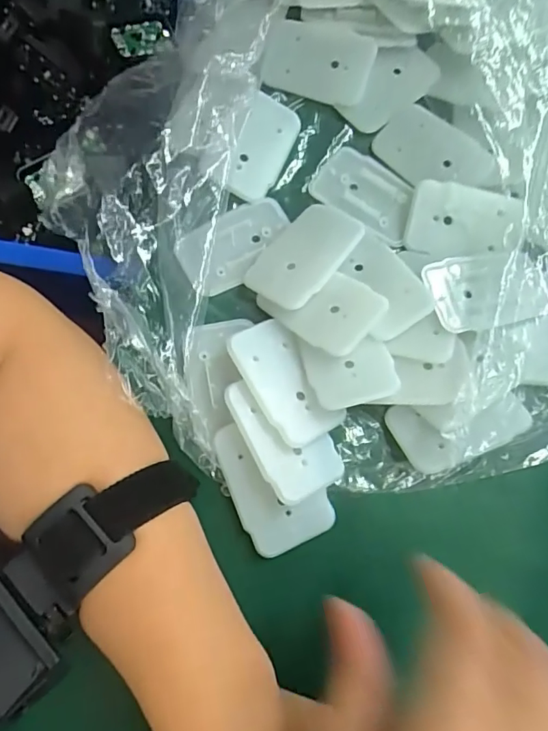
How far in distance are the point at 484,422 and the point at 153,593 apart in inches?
6.84

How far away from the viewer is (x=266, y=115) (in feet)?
0.994

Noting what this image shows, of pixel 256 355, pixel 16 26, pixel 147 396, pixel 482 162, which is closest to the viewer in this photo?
pixel 147 396

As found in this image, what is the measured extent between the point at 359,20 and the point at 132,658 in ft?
1.190

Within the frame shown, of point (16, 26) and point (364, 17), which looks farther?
point (16, 26)

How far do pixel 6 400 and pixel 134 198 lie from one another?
0.120 meters

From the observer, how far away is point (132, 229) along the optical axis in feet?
0.858

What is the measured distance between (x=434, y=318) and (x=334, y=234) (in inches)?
2.83

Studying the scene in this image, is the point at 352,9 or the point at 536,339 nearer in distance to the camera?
the point at 536,339

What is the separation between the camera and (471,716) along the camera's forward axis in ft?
0.458

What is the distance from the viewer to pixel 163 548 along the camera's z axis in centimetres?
20.5

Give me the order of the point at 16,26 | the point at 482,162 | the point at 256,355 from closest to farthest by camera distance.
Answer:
the point at 256,355, the point at 482,162, the point at 16,26

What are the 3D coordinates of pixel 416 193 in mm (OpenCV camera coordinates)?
(82, -99, 290)

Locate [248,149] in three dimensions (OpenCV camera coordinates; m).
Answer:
(-0.015, -0.128, 0.297)

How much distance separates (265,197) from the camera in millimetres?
300

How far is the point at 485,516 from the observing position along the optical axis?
0.263 m

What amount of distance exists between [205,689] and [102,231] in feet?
0.691

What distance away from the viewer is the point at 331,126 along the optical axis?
0.313 m

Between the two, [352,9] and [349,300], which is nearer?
[349,300]

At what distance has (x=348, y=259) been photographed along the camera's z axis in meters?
0.283

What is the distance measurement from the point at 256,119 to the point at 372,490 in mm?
223

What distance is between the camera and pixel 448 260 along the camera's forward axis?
284mm

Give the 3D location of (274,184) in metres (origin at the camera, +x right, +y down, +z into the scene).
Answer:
(0.000, -0.108, 0.301)
